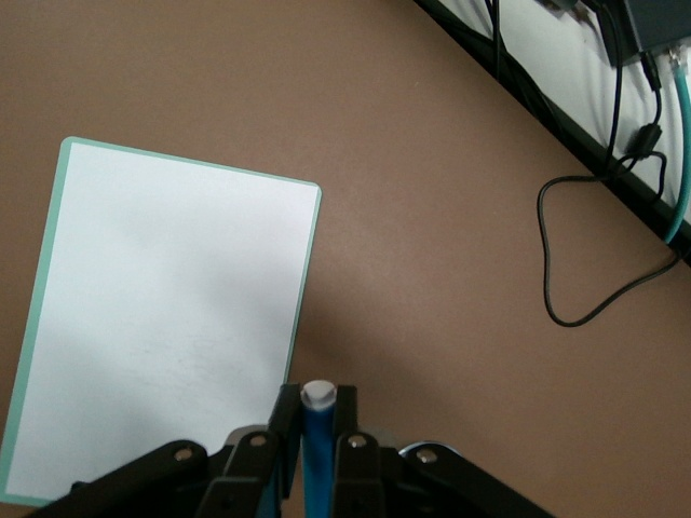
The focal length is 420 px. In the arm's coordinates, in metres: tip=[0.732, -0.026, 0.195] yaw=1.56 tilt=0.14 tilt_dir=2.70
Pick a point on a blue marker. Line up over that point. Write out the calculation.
Blue marker: pixel (319, 436)
Where the gripper would land: (320, 412)
Error right in the image ≈ -0.001 m
Error up in the image ≈ -0.002 m
Image right, in the arm's axes = (cos(yaw), sin(yaw)) = (cos(1.56), sin(1.56)) = (0.011, 1.000)
Image up, in the arm's axes = (-sin(yaw), cos(yaw)) = (-1.000, 0.011)
Move = error right · image right + error up · image up = -0.001 · (0.011, 1.000) + (-0.002) · (-1.000, 0.011) = (0.002, -0.001) m
New position = tip + move = (0.732, -0.026) + (0.002, -0.001) = (0.734, -0.027) m
Length of the move = √(0.002² + (-0.001)²) = 0.002 m
Lined up before moving (within 0.02 m)? 0.002 < 0.02, so yes
